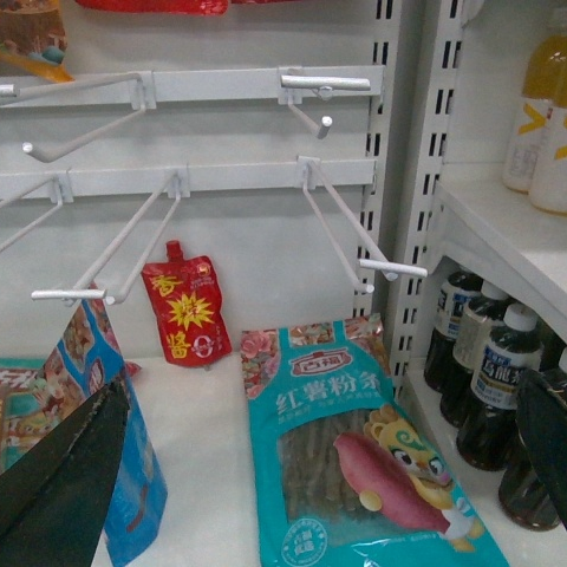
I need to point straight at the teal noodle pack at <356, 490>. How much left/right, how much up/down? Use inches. Right: 2.5 inches, down: 11.7 inches
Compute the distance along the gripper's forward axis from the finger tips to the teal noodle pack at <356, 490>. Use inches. 8.0 inches
